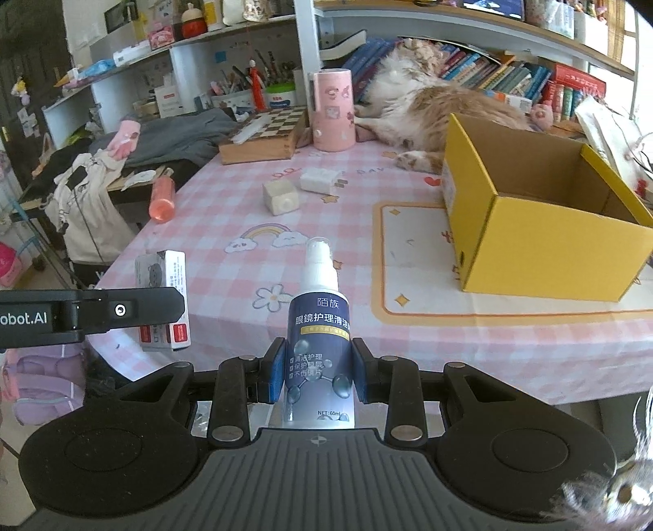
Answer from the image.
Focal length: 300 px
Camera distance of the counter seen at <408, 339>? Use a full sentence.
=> The z-distance from the camera to the counter seen at <408, 339> is 0.255 metres.
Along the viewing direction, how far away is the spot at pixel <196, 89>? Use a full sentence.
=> Seen from the camera, the spot at pixel <196, 89> lies at a depth of 0.793 metres.
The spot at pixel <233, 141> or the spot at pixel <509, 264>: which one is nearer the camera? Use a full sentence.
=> The nearer to the camera, of the spot at pixel <233, 141> and the spot at pixel <509, 264>, is the spot at pixel <509, 264>.
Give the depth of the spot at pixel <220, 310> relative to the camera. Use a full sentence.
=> The spot at pixel <220, 310> sits 0.297 metres from the camera.
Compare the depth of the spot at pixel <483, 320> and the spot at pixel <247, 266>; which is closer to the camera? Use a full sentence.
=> Of the spot at pixel <483, 320> and the spot at pixel <247, 266>, the lower depth value goes to the spot at pixel <483, 320>.
